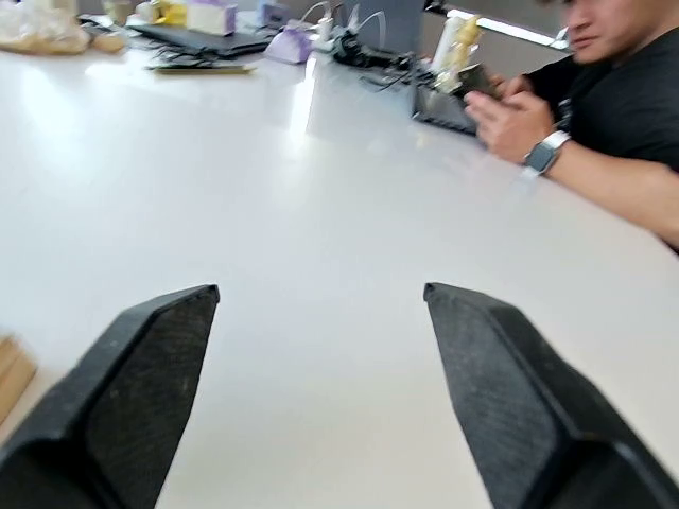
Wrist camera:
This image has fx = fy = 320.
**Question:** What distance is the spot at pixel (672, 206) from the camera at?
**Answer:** approx. 42.4 cm

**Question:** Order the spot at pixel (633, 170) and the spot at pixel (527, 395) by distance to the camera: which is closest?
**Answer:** the spot at pixel (527, 395)

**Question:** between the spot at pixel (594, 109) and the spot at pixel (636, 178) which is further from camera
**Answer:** the spot at pixel (594, 109)

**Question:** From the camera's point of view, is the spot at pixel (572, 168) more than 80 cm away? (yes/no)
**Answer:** no

